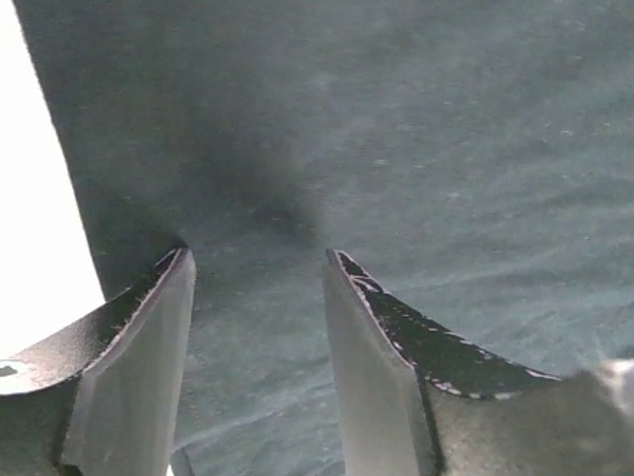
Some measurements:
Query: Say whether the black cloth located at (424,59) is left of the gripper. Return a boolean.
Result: false
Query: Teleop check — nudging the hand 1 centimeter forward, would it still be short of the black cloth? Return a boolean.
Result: true
